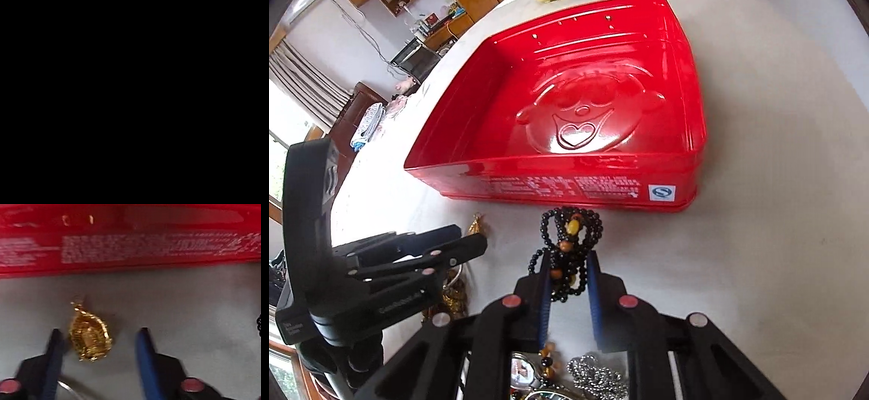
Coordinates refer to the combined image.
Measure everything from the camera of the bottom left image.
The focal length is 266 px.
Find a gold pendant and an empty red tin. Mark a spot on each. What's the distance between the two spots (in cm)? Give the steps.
Gold pendant: at (91, 337), depth ≈ 12.7 cm
Empty red tin: at (143, 233), depth ≈ 11.0 cm
Offset in the image plane ≈ 5.4 cm
Depth offset = 12.7 - 11.0 = 1.7 cm
Distance = √(offset in the image plane² + depth offset²) = √(5.4² + 1.7²) = 5.7 cm
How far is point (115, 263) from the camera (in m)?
0.140
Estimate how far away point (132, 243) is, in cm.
11.9
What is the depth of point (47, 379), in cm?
9.3
